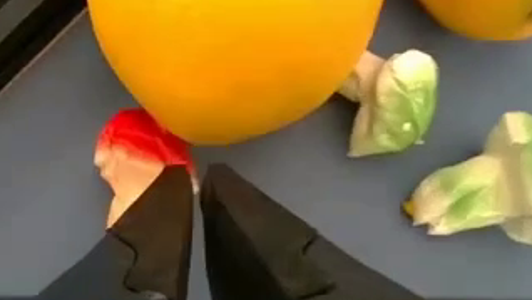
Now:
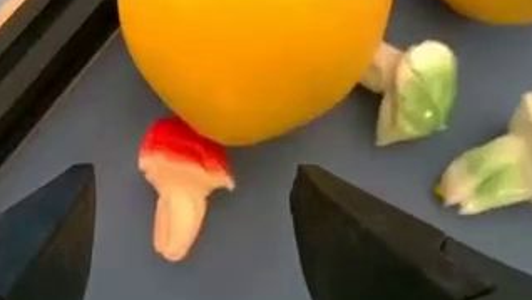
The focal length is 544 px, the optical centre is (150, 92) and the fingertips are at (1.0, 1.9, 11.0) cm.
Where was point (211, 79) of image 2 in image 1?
[184, 70]
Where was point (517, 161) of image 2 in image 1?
[493, 183]
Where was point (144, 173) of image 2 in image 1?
[100, 169]
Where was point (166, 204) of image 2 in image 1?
[121, 204]
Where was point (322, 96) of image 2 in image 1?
[303, 97]
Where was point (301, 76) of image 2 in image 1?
[283, 73]
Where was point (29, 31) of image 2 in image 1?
out of view
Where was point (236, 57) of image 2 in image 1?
[216, 47]
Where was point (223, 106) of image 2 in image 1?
[195, 101]
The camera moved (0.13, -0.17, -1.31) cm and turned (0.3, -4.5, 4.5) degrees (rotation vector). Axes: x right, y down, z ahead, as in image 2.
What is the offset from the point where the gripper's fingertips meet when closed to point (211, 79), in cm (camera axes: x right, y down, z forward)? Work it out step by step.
In image 1: (184, 70)
Lens distortion: small
Corrected for the turn = (184, 70) rotated by (-0.3, 4.5, -4.5) degrees = (225, 68)
Disparity in x = 225 − 211 = 14 px
Pixels from centre = 225 − 150 = 75 px
Depth = (focal length × move right − pixels from centre × move ahead) ÷ disparity = (544 × 0.13 − 75 × (-1.31)) ÷ 14 = (70.72 − (-98.25)) ÷ 14 = 168.97 ÷ 14 = 12.1 cm
Right of the camera = (x − centre x) × depth ÷ focal length = (211 − 150) × 12.1 ÷ 544 = 1.4 cm
Down from the camera = (y − centre y) × depth ÷ focal length = (79 − 92) × 12.1 ÷ 544 = -0.3 cm
From the fingertips = (right, down, depth) − fingertips = (1.4, -0.3, 12.1) − (1.0, 1.9, 11.0) = (0.4, -2.2, 1.1) cm
Between the fingers? no
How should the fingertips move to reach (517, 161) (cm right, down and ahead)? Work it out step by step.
In image 1: (493, 183)
Lens distortion: small
Corrected for the turn = (493, 183) rotated by (-0.3, 4.5, -4.5) degrees = (563, 161)
Disparity in x = 563 − 517 = 46 px
Pixels from centre = 563 − 150 = 413 px
Depth = (focal length × move right − pixels from centre × move ahead) ÷ disparity = (544 × 0.13 − 413 × (-1.31)) ÷ 46 = (70.72 − (-541.03)) ÷ 46 = 611.75 ÷ 46 = 13.3 cm
Right of the camera = (x − centre x) × depth ÷ focal length = (517 − 150) × 13.3 ÷ 544 = 9.0 cm
Down from the camera = (y − centre y) × depth ÷ focal length = (161 − 92) × 13.3 ÷ 544 = 1.7 cm
From the fingertips = (right, down, depth) − fingertips = (9.0, 1.7, 13.3) − (1.0, 1.9, 11.0) = (8.0, -0.2, 2.3) cm
Between the fingers? no
